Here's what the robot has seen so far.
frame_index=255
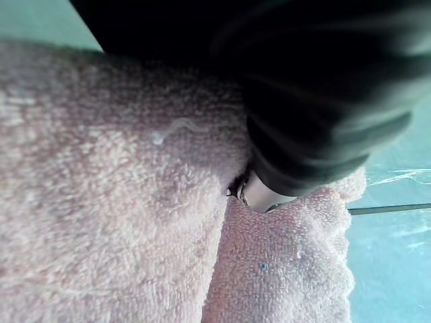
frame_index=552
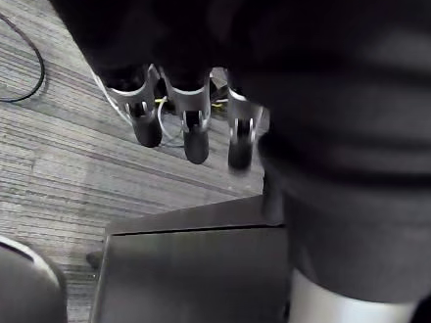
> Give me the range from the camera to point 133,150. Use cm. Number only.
67.6
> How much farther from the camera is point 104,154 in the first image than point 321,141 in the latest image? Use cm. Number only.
2.9
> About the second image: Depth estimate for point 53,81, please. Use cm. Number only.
61.5
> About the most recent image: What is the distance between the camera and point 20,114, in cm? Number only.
57.2
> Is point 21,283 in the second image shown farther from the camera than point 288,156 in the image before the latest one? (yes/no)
Yes.
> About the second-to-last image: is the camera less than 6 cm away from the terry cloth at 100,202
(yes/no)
No.
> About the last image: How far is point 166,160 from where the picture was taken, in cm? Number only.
71.5
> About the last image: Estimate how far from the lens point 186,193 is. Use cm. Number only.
72.9
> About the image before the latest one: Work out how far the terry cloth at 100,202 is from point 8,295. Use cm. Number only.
5.7
